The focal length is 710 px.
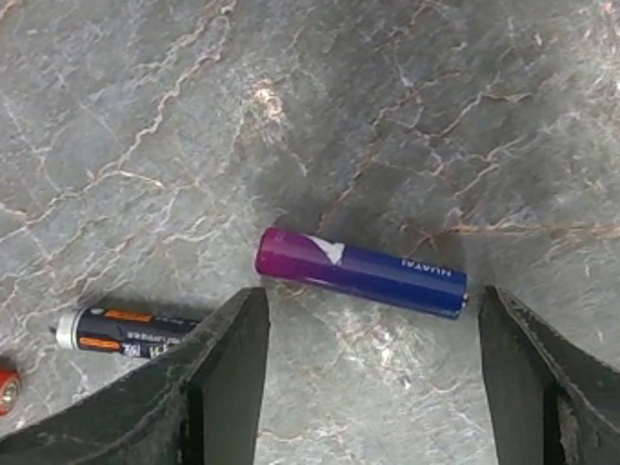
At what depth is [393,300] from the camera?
14.3 cm

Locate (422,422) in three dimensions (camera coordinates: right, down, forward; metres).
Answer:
(0.026, 0.044, 0.163)

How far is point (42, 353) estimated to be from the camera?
0.580 feet

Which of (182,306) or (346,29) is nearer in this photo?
(346,29)

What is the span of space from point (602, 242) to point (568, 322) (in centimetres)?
1.9

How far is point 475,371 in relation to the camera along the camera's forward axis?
15.6 cm

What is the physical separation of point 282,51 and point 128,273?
0.062 metres

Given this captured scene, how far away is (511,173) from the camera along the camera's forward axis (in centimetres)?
13.8

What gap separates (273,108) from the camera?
14.4 centimetres

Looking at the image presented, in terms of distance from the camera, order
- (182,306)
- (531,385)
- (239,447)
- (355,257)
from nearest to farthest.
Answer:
1. (531,385)
2. (239,447)
3. (355,257)
4. (182,306)

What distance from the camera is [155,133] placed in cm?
15.1

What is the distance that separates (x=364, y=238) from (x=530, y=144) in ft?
0.128

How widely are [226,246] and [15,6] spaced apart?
0.064 m

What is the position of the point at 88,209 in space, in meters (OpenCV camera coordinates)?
(-0.048, -0.005, 0.160)

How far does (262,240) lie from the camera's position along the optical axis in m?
0.144

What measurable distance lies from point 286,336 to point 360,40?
67 millimetres

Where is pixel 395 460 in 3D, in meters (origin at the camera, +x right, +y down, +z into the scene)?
(0.020, 0.054, 0.168)

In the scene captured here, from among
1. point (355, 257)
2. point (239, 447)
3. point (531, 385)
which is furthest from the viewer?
point (355, 257)

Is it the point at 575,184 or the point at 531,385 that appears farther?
the point at 575,184

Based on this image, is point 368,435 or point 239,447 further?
point 368,435

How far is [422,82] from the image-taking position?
0.136m

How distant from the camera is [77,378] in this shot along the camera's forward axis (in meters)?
0.178

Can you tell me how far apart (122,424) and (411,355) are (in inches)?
3.30
